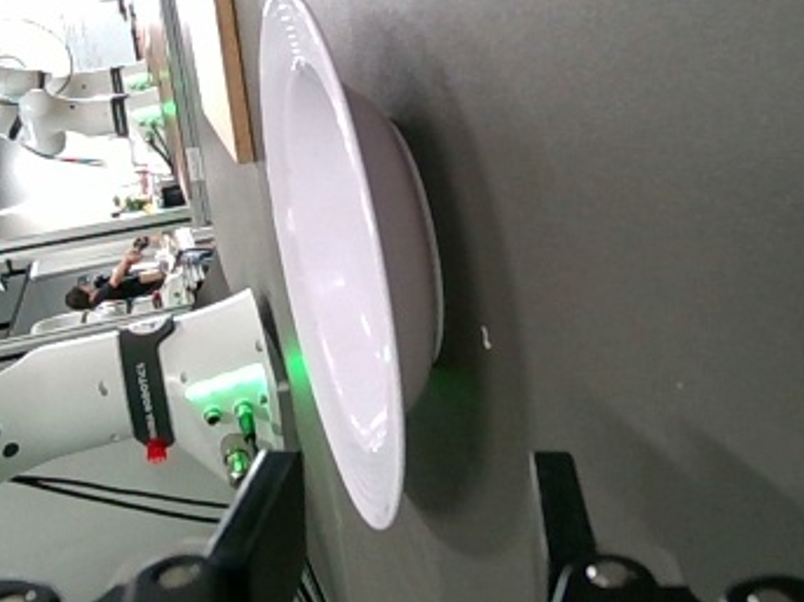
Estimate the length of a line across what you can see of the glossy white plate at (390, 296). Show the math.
Physical size: about 15.4 cm
Edges: (311, 11), (403, 471)
Size in the image = sqrt((403 - 311)^2 + (471 - 11)^2) = 469 px
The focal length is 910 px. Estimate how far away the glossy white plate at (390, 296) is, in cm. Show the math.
Distance = focal length * physical size / size in the image = 910 * 15.4 / 469 = 29.9 cm
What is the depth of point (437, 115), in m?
0.307
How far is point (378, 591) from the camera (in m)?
0.582
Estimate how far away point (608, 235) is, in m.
0.207
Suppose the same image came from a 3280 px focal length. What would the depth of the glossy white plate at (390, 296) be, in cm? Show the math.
Distance = focal length * physical size / size in the image = 3280 * 15.4 / 469 = 107.7 cm
